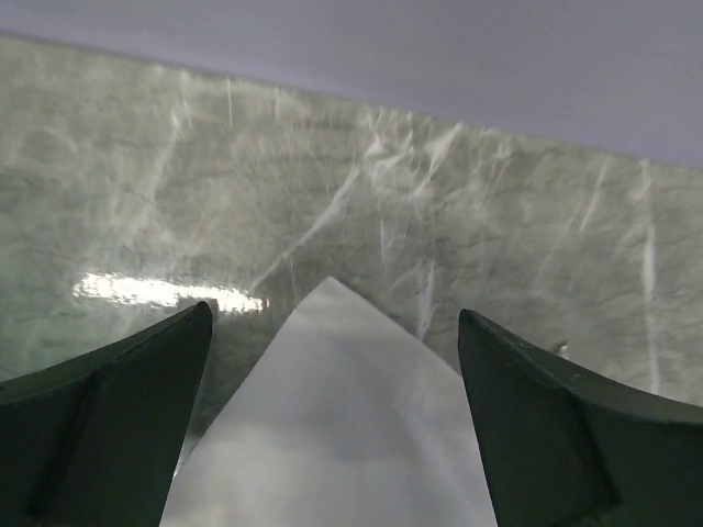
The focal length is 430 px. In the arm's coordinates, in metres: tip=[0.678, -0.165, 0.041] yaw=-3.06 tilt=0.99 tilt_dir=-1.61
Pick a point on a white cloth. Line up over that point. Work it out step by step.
White cloth: at (345, 430)
Going straight down, the gripper lands at: (328, 316)
Gap right in the image: about 0.008 m
Gap up in the image: about -0.043 m
Image right, in the arm's axes = (cos(yaw), sin(yaw)) = (cos(-3.06), sin(-3.06)) = (-0.997, -0.082)
Image up, in the arm's axes = (-sin(yaw), cos(yaw)) = (0.082, -0.997)
Move = gap right * image right + gap up * image up = 0.008 * (-0.997, -0.082) + (-0.043) * (0.082, -0.997) = (-0.012, 0.042) m
Goal = tip + move = (0.678, -0.165) + (-0.012, 0.042) = (0.666, -0.123) m
Length of the move = sqrt((-0.012)^2 + 0.042^2) = 0.044 m
Lined up to begin with (within 0.02 m)? 0.044 >= 0.02, so no
